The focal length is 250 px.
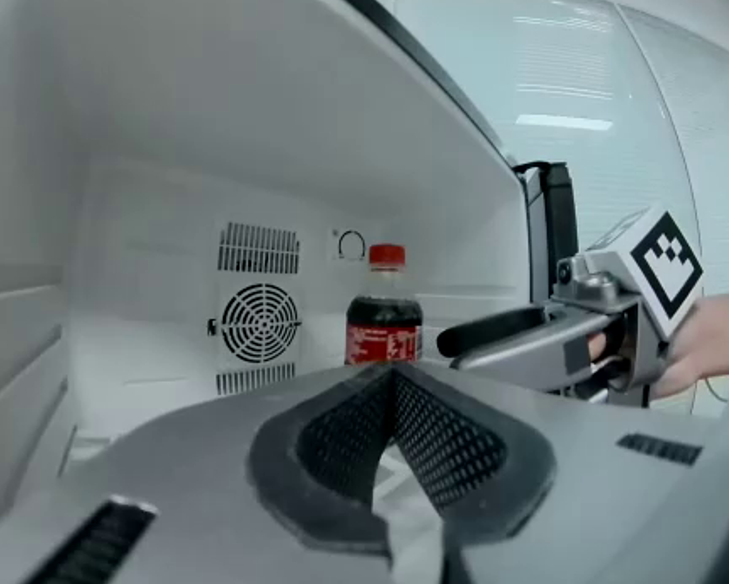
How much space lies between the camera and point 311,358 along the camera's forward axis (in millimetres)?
304

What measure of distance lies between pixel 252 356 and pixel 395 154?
0.763 ft

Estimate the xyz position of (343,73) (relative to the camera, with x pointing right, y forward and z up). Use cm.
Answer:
(-1.3, 9.4, 10.3)

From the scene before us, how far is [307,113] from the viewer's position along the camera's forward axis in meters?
0.127

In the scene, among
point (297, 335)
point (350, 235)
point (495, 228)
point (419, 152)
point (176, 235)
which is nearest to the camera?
point (419, 152)

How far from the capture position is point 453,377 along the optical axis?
0.098 meters

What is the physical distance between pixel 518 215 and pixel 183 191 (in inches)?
12.85

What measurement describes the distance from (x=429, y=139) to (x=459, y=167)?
0.175 feet

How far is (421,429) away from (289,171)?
210 mm

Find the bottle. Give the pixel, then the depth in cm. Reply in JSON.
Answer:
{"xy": [382, 314], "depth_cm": 19.0}

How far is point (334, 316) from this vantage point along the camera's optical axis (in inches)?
12.80

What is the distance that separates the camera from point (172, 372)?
0.681ft

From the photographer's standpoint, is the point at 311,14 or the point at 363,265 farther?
the point at 363,265

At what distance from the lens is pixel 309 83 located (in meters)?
0.102

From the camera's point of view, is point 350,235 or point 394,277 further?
point 350,235

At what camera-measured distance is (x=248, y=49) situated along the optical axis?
0.078m

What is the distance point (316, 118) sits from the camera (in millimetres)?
132

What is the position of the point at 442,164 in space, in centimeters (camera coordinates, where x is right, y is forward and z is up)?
(6.4, 18.4, 10.3)

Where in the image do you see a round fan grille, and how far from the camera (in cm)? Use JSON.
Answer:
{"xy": [255, 319], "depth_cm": 25.0}
